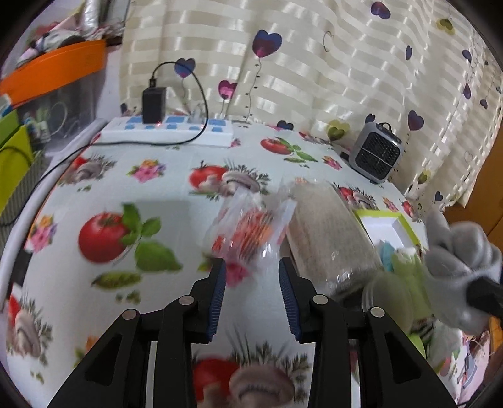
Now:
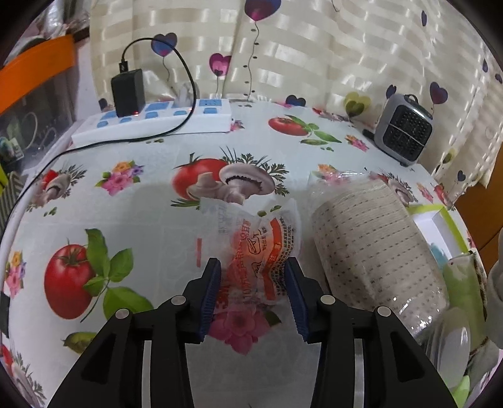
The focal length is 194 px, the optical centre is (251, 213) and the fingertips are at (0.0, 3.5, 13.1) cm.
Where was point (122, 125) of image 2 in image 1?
[146, 130]
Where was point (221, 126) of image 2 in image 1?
[224, 142]
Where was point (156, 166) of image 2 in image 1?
[175, 166]
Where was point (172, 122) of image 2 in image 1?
[187, 135]
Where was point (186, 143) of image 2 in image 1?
[197, 152]
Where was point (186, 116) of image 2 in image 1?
[199, 132]
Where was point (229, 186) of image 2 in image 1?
[228, 185]
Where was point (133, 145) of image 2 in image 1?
[155, 148]
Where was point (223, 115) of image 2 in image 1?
[227, 134]
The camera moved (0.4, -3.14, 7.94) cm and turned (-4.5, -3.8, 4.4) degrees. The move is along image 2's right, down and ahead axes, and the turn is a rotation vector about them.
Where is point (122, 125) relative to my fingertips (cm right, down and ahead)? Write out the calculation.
In image 1: (146, 130)
Lens distortion: too large to triangulate
Depth ≈ 20.4 cm
Right of the camera ≈ -17.7 cm
Down from the camera ≈ -12.2 cm
Offset = (right, down, depth) − fingertips = (-17.7, -12.2, 20.4) − (0.0, 3.5, 13.1) = (-17.7, -15.7, 7.3) cm
If I closed now, would that point be between the fingertips? no
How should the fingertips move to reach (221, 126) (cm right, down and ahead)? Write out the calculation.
In image 1: (224, 142)
Lens distortion: small
With the camera's turn undone = (224, 142) rotated by (4.5, 3.8, -4.4) degrees = (230, 127)
Shift in x = 230 − 221 = 9 px, too small to triangulate
Depth ≈ 24.3 cm
Right of the camera ≈ -4.0 cm
Down from the camera ≈ -11.8 cm
Offset = (right, down, depth) − fingertips = (-4.0, -11.8, 24.3) − (0.0, 3.5, 13.1) = (-4.0, -15.3, 11.2) cm
If I closed now, would that point be between the fingertips? no
